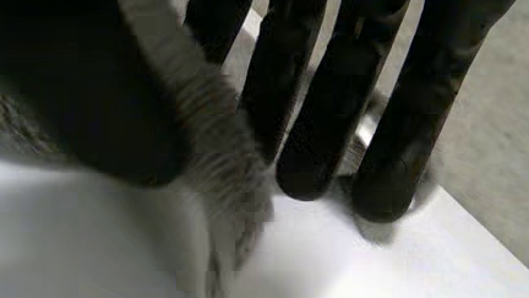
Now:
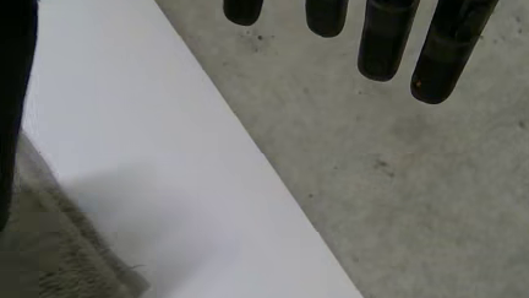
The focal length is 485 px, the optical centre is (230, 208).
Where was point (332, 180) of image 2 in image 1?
out of view
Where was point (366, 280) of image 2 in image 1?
out of view
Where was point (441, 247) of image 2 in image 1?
out of view
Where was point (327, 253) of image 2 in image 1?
out of view
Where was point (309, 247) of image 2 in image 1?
out of view
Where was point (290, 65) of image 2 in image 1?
[485, 112]
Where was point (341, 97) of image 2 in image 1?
out of view
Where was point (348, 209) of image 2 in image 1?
out of view
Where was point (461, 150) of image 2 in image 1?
out of view
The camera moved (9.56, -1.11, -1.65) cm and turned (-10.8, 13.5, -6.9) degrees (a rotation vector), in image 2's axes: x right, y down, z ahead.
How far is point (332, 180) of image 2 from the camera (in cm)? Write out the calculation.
Same point in image 1: out of view, so can't triangulate
Estimated depth ≈ 57.5 cm
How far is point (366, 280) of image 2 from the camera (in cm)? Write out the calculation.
Same point in image 1: out of view, so can't triangulate
Estimated depth ≈ 59.3 cm
